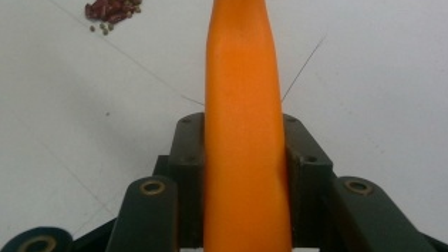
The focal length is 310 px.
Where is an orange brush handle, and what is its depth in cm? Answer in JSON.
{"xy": [248, 224], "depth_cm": 7.5}
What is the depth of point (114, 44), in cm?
26.0
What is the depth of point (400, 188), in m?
0.199
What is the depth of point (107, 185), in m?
0.195
